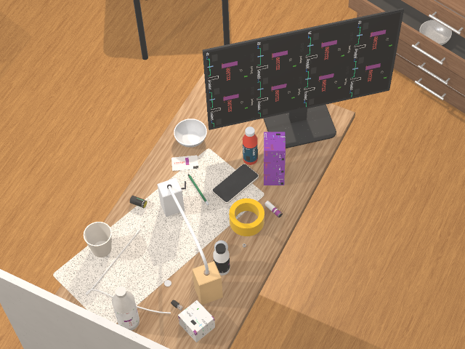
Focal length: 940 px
(1) how far apart the bottle located at [221, 259] and the card located at [184, 163]
[cm] Number only.
Solution: 44
(2) hey which is further back, pixel [264, 295] or the battery located at [138, 201]
Solution: pixel [264, 295]
(3) Looking at this photo, what's the depth of pixel [214, 99]? [cm] Number only.
Solution: 293
(4) what is distance of the card located at [184, 163] to the camera
[cm] Number only.
Solution: 308
